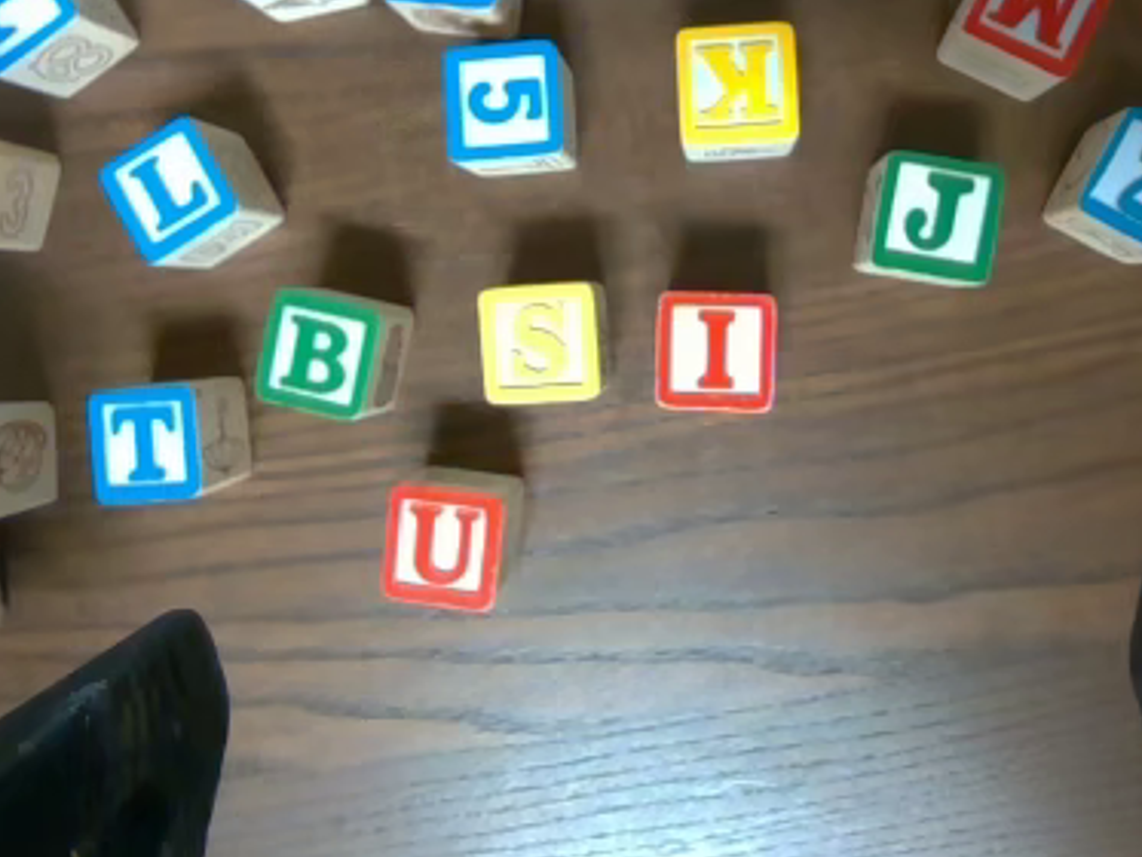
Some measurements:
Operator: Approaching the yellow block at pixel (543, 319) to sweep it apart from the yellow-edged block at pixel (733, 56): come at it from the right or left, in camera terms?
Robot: right
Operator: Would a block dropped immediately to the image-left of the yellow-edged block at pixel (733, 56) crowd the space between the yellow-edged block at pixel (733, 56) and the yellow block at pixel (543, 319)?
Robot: yes
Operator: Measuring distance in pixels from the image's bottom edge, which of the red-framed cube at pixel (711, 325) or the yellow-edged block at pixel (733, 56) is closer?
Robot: the red-framed cube
